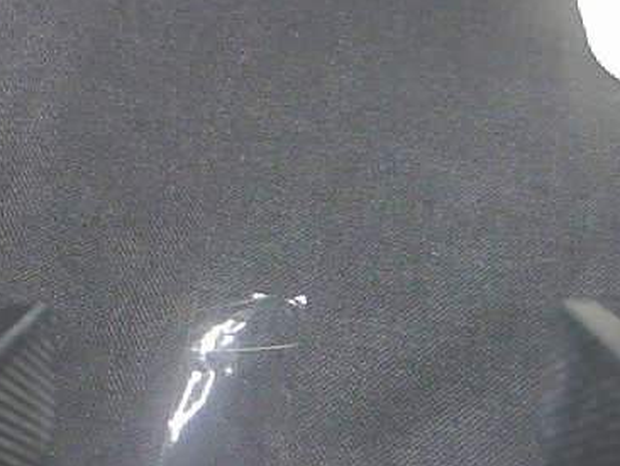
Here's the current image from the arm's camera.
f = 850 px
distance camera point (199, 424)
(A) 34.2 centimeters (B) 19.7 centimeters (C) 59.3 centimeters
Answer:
(A)
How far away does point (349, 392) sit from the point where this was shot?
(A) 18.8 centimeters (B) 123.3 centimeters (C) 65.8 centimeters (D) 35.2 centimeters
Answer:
(D)
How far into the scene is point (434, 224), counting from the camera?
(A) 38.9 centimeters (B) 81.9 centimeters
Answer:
(A)
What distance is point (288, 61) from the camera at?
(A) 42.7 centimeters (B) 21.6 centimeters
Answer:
(A)
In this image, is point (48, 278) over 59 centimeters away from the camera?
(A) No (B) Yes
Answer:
(A)
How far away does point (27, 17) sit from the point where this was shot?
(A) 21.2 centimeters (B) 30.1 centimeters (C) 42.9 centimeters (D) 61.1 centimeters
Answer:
(C)
